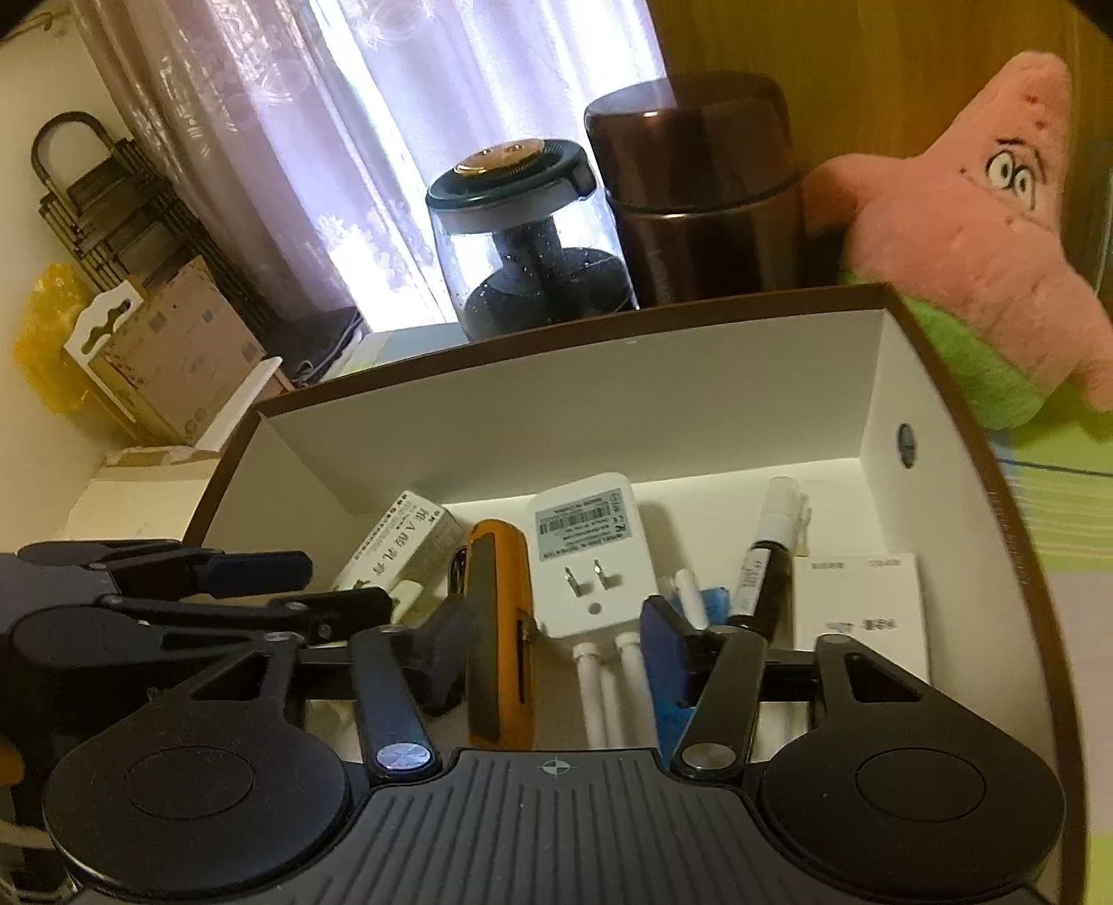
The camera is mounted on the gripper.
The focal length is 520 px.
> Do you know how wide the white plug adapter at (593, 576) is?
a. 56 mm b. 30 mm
a
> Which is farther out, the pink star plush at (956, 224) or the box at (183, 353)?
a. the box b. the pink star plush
a
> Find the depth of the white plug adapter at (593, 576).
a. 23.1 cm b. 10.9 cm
a
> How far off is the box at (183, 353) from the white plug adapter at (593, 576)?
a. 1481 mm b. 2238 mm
a
